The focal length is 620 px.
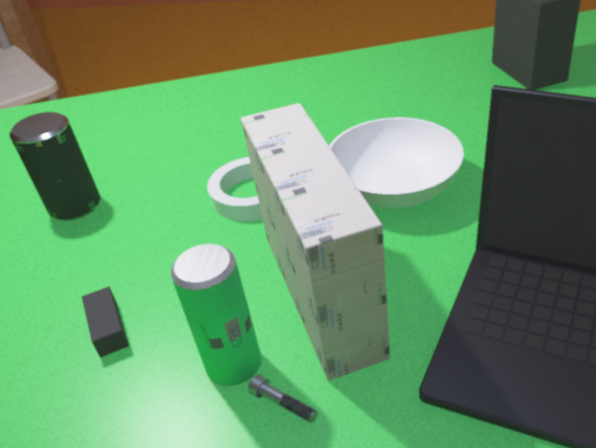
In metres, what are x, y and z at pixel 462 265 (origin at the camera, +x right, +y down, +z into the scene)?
(0.178, 0.045, 0.660)

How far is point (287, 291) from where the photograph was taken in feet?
2.191

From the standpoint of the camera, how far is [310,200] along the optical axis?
51.0 centimetres

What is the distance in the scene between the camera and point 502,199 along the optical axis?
24.18 inches

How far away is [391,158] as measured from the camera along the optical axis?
2.690 feet

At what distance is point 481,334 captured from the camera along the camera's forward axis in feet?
1.873

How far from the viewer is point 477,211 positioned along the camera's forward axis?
727mm

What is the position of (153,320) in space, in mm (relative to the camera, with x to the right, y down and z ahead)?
(-148, 100, 662)

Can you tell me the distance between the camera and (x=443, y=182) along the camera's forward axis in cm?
69.8

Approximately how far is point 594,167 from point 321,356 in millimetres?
306

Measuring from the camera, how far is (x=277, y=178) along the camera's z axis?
541 mm

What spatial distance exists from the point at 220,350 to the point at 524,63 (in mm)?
659

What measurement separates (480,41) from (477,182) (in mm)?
425

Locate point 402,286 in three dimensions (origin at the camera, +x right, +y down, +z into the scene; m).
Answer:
(0.111, 0.066, 0.649)

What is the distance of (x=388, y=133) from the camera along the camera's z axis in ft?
2.701
